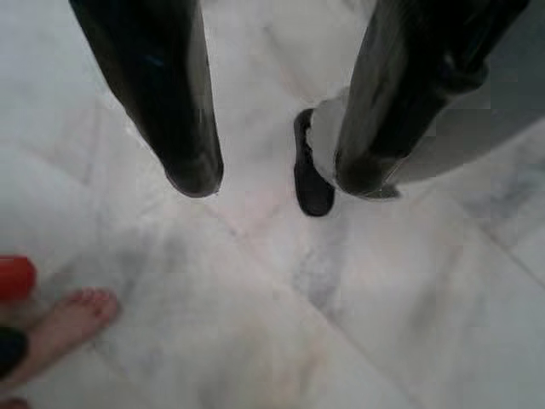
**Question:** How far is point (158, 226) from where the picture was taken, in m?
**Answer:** 0.605 metres.

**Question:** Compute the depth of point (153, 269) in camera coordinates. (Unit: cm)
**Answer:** 59.6 centimetres.

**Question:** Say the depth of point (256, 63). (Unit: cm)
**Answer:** 63.3 centimetres.

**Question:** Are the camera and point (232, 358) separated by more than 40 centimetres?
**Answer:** Yep.

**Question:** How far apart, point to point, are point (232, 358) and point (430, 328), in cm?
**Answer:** 35.9 centimetres.

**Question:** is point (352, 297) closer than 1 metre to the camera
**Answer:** Yep.

